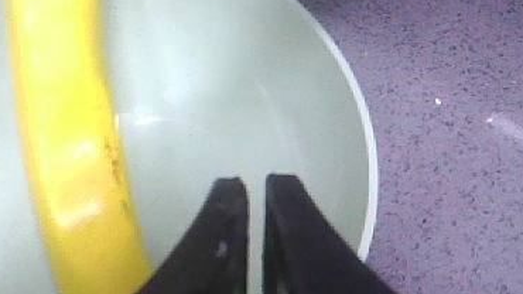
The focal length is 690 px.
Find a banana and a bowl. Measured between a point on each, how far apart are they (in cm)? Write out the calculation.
Banana: at (64, 119), depth ≈ 27.0 cm
Bowl: at (212, 64), depth ≈ 32.3 cm
Offset in the image plane ≈ 5.8 cm
Depth offset = 32.3 - 27.0 = 5.3 cm
Straight-line distance = √(offset in the image plane² + depth offset²) = √(5.8² + 5.3²) = 7.9 cm
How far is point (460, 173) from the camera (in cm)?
35.8
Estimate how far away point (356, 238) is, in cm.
23.2
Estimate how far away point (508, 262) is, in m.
0.335
